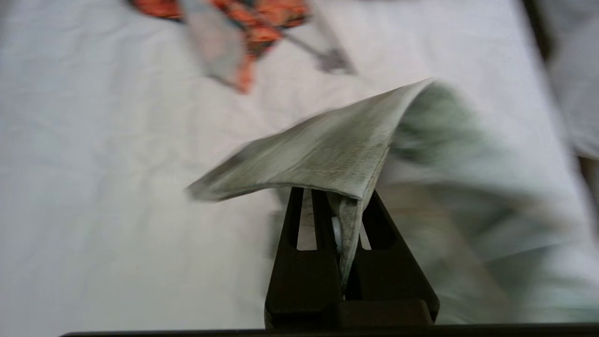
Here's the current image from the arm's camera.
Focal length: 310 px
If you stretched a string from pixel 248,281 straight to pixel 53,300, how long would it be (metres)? About 0.256 metres
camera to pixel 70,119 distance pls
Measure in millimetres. About 480 millimetres
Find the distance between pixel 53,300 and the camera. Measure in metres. About 0.397 metres
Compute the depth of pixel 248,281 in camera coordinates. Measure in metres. About 0.455 metres
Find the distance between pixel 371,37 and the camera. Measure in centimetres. About 66.6 centimetres
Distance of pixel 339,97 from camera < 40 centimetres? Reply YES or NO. NO
